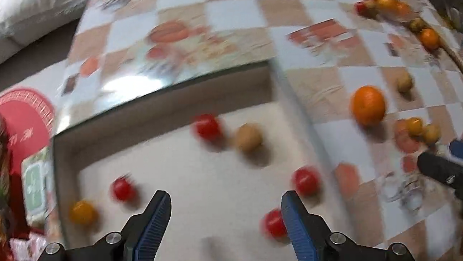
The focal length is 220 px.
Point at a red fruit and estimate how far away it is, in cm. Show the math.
Location: (306, 177)
Opposite edges: (305, 166), (305, 196)
Size in the image = 196 - 166 = 30 px
Actual size ≈ 2.3 cm
Depth = focal length * actual size / size in the image = 220 * 2.3 / 30 = 16.9 cm
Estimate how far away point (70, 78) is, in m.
0.216
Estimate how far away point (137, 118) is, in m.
0.181
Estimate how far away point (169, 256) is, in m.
0.152
